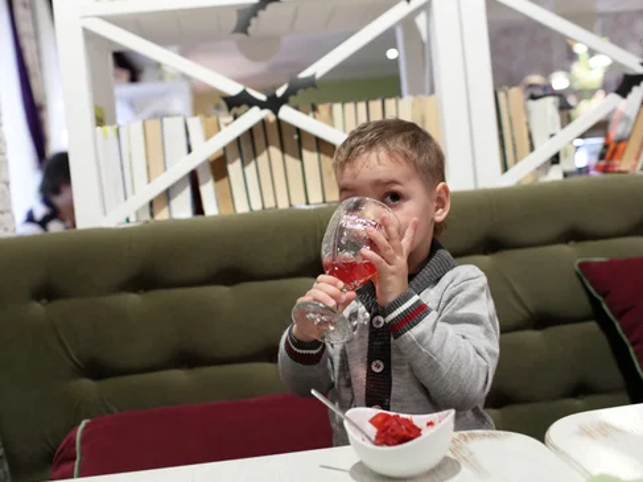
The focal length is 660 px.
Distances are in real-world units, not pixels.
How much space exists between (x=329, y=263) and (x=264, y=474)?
1.01ft

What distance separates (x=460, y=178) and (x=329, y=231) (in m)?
1.17

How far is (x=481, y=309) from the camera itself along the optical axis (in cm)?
120

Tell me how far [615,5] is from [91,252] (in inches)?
80.4

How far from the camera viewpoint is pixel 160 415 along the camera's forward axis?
164cm

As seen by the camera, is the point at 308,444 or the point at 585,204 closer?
the point at 308,444

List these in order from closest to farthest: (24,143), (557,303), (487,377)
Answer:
(487,377), (557,303), (24,143)

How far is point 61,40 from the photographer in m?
1.99

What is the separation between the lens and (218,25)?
7.41ft

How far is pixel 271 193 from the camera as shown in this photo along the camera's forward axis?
2105mm

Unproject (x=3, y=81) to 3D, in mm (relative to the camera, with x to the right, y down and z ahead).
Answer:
(-2039, -1023, 4195)

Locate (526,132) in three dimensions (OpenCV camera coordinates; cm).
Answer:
(66, -35, 214)

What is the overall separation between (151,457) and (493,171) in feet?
4.21

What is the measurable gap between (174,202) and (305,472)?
139 cm

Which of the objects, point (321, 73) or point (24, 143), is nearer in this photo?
point (321, 73)

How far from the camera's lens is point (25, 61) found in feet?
14.9

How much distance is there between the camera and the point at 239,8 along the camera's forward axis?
2053 millimetres

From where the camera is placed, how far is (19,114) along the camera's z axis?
14.7 feet

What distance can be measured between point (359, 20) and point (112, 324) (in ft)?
4.41

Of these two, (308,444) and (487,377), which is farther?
(308,444)

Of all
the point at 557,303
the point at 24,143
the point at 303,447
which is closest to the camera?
the point at 303,447

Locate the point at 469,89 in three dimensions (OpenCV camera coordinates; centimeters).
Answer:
(46, -47, 207)

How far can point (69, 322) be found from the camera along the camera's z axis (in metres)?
1.80
